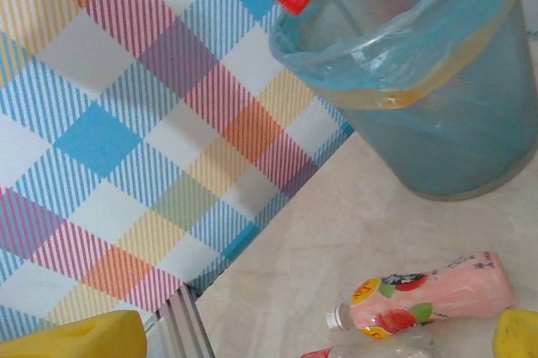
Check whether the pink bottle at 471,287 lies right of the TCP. yes
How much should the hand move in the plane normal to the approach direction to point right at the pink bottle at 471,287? 155 mm to the right, 191 mm down
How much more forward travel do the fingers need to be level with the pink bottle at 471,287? 235 mm
